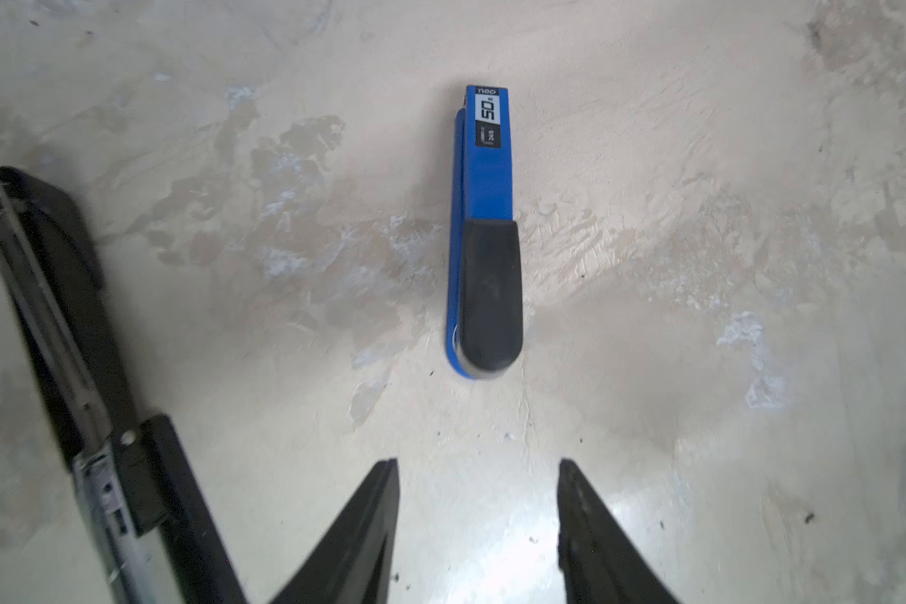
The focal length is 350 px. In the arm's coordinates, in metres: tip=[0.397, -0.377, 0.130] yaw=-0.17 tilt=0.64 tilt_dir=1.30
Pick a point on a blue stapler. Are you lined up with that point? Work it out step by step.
Blue stapler: at (484, 233)
Where the gripper would land if lowered vertically: (456, 406)
Offset right in the image: about 0.011 m
Offset up in the image: about 0.080 m
Image right, in the arm's axes = (cos(yaw), sin(yaw)) = (cos(-0.17), sin(-0.17)) = (0.986, -0.169)
Image up, in the arm's axes = (-sin(yaw), cos(yaw)) = (0.169, 0.986)
Move = offset right * image right + offset up * image up = 0.011 * (0.986, -0.169) + 0.080 * (0.169, 0.986) = (0.024, 0.077) m
Target = tip + move = (0.397, -0.377) + (0.024, 0.077) = (0.421, -0.300) m
Distance to move = sqrt(0.024^2 + 0.077^2) = 0.081 m
Lined up (within 0.02 m)? 0.081 >= 0.02, so no
